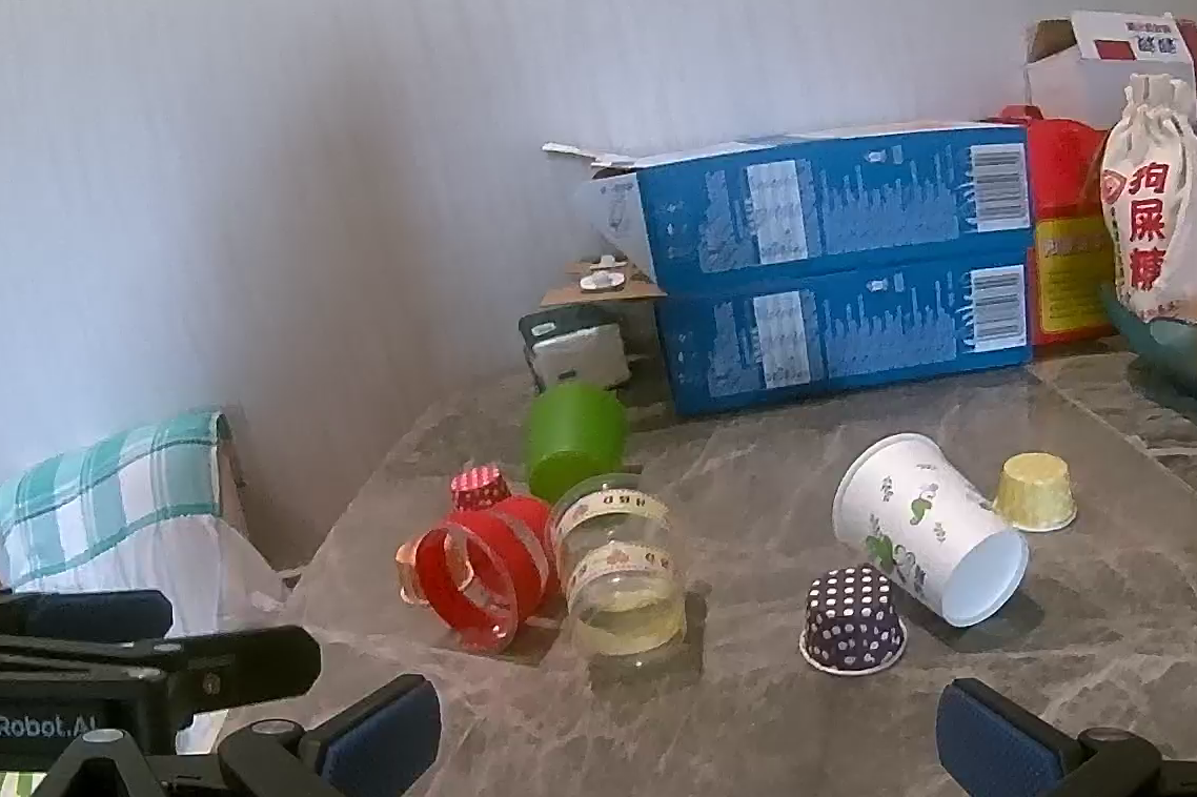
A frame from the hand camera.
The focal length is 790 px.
Input: Imagine walking toward the camera from a point far beyond both objects along its line of sight. Which would you reach first, the green cup seen at (580,425) or the white cup seen at (907,505)?
Output: The green cup.
Input: Is the sign of range_to(the green cup seen at (580,425)) minus range_to(the white cup seen at (907,505)) negative or positive?
Output: Positive.
Input: On a mirror-reversed display of this view, which side of the white cup seen at (907,505) would the green cup seen at (580,425) show up on, left or right?
Output: Right.
Input: One person says the white cup seen at (907,505) is left of the green cup seen at (580,425) in the camera view; another says right. Which word did the mistaken person use: right or left?
Output: Left.
